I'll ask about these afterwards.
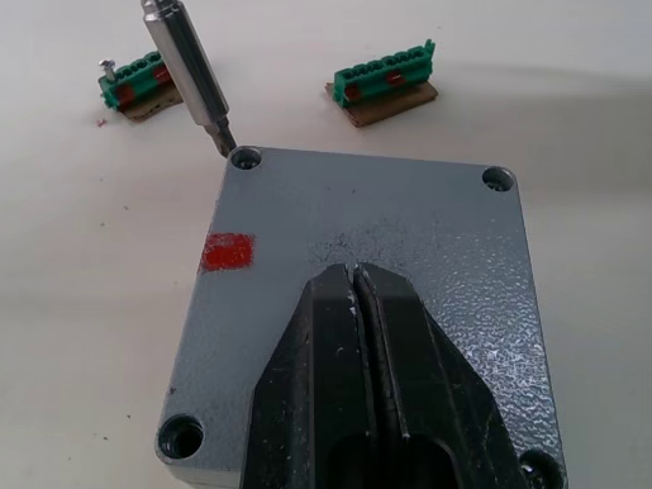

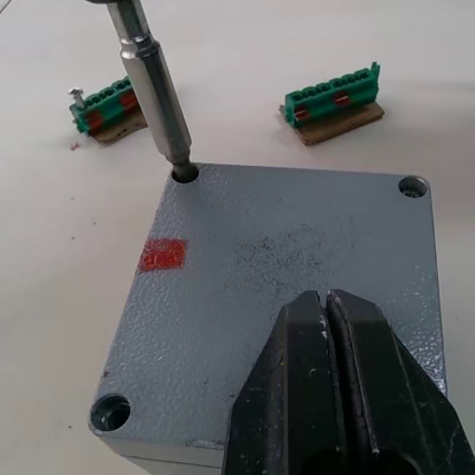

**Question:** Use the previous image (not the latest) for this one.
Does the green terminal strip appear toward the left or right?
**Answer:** Left

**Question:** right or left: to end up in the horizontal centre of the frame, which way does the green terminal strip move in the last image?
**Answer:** Left

